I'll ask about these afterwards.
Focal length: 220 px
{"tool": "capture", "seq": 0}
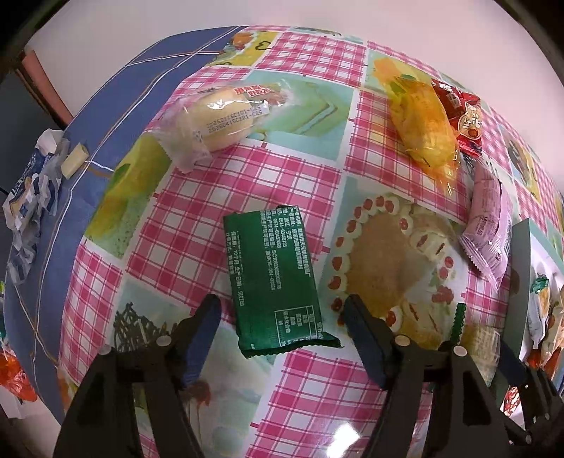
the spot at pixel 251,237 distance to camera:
107 mm
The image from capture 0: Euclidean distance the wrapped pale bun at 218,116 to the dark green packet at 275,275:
99 mm
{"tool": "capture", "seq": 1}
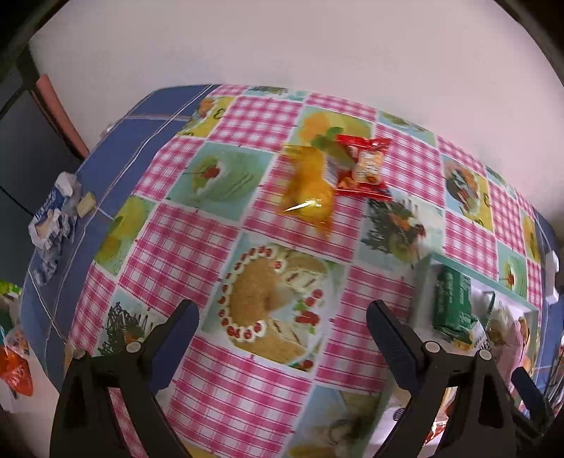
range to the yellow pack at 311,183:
202 mm
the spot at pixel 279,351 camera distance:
185 mm
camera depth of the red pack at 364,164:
211 mm
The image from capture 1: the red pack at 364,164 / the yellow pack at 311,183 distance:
69 mm
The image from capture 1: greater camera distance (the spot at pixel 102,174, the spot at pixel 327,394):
the spot at pixel 102,174
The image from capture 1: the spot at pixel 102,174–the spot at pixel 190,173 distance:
212 mm
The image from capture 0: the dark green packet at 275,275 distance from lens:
103 mm
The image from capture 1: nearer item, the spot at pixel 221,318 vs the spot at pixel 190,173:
the spot at pixel 221,318
